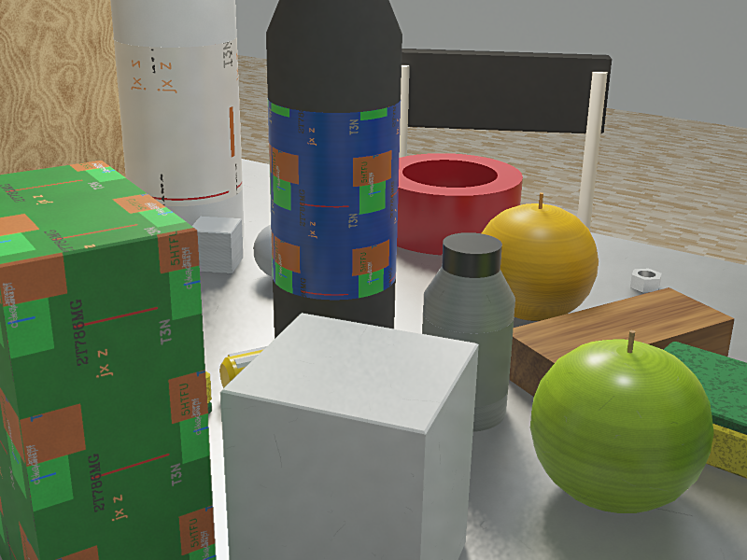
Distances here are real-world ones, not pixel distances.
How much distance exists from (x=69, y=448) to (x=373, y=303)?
0.277 meters

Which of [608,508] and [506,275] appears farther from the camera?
[506,275]

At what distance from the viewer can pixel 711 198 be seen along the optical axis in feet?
12.481

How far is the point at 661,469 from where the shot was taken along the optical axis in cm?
41.1

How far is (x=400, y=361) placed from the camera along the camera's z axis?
0.372m

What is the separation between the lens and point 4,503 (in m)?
0.373

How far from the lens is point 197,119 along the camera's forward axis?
69.3 cm

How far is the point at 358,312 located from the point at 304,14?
0.172 metres

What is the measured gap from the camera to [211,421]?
51.6cm

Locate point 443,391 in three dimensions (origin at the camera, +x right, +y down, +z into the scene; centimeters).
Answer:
(2.5, 4.0, 35.1)

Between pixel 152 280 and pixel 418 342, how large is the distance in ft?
0.384

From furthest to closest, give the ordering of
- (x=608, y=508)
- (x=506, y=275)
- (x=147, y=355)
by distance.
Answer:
(x=506, y=275) → (x=608, y=508) → (x=147, y=355)

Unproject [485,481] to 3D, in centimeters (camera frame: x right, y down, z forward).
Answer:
(5.4, 9.7, 47.0)

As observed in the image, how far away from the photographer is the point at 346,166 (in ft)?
1.754

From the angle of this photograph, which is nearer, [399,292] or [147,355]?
[147,355]

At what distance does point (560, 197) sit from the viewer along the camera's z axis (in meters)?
3.785

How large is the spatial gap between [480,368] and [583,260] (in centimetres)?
14.2
